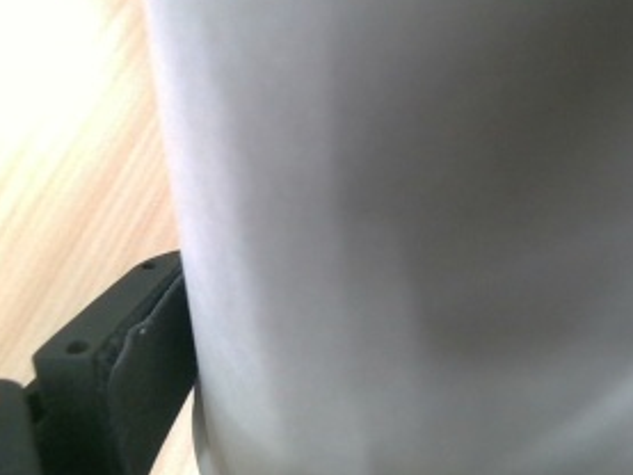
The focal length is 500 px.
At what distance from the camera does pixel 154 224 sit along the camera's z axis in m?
0.244

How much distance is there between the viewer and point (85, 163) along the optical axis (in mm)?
259

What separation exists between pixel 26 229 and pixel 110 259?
0.048 metres

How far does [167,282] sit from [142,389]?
0.018m

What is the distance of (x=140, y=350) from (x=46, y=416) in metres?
0.014

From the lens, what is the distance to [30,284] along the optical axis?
24.6 cm

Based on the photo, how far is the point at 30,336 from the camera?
23.9 centimetres

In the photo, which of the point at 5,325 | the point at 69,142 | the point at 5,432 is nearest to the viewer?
the point at 5,432

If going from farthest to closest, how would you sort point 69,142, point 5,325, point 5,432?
1. point 69,142
2. point 5,325
3. point 5,432

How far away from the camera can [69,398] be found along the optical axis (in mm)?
65

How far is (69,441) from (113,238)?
0.632 feet

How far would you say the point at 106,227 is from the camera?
0.813ft

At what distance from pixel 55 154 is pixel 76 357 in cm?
23.0

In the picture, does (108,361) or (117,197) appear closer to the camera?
(108,361)

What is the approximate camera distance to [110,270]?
9.52 inches

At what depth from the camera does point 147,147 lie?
25.6 centimetres

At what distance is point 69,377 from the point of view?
0.065m

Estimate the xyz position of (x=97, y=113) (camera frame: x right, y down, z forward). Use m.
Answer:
(-0.112, -0.064, 0.265)

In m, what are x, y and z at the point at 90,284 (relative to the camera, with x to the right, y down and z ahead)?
(-0.106, 0.022, 0.242)

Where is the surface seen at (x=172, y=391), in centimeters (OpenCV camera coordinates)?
(-2.3, 2.5, 8.1)

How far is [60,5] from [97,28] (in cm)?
2.9

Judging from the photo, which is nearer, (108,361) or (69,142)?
(108,361)

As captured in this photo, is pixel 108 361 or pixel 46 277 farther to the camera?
pixel 46 277
